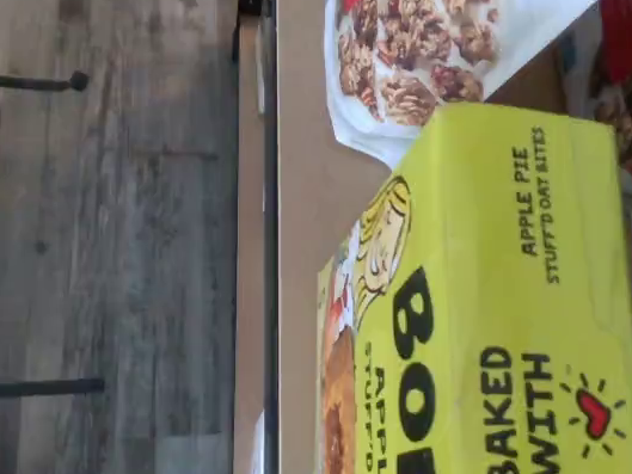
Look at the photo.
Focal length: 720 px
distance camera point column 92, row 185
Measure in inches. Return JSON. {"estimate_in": 42.3}
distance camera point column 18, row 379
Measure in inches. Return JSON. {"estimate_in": 38.1}
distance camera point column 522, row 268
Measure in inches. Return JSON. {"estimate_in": 6.5}
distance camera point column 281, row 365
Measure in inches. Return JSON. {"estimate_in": 11.9}
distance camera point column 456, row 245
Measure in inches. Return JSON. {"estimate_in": 6.5}
